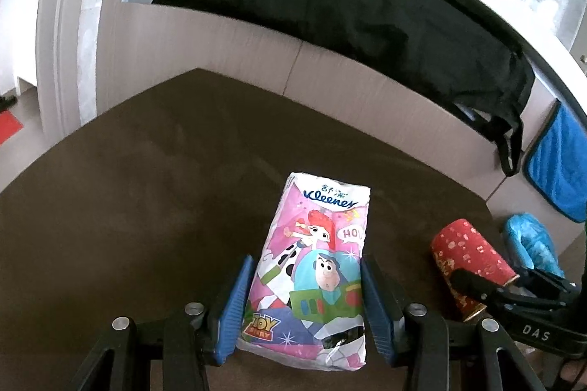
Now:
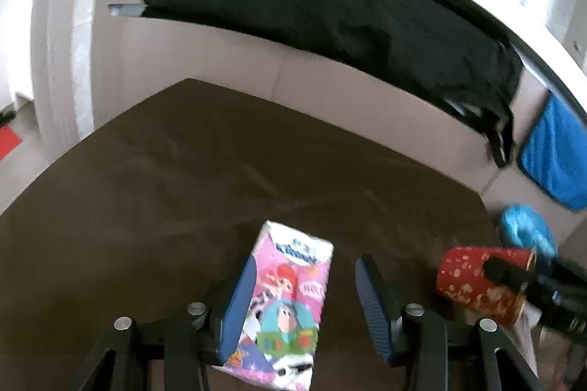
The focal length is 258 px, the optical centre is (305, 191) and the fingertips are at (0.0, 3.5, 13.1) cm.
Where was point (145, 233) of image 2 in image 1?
[148, 223]
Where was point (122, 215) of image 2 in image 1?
[123, 204]
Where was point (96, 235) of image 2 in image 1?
[94, 224]
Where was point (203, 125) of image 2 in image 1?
[211, 115]
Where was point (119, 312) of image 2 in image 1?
[119, 307]
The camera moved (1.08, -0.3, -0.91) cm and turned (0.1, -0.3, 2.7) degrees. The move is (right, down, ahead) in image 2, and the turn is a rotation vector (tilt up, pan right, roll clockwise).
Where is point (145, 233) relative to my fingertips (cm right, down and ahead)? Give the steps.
Match in image 1: (148, 223)
Lens distortion: too large to triangulate
Depth ≈ 16.5 cm
Right of the camera ≈ -12.0 cm
Down from the camera ≈ 3.2 cm
From the fingertips = (right, down, depth) - fingertips = (-12.0, 3.2, 16.5) - (0.0, 3.5, 13.1) = (-12.0, -0.3, 3.4) cm
If I closed now, would that point be between the fingertips? no
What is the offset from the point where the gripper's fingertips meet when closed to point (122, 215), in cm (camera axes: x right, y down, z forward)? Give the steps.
Match in image 1: (123, 204)
Lens distortion: too large to triangulate
Depth ≈ 16.7 cm
Right of the camera ≈ -14.6 cm
Down from the camera ≈ 1.9 cm
From the fingertips = (right, down, depth) - fingertips = (-14.6, 1.9, 16.7) - (0.0, 3.5, 13.1) = (-14.6, -1.6, 3.6) cm
If I closed now, would that point be between the fingertips? no
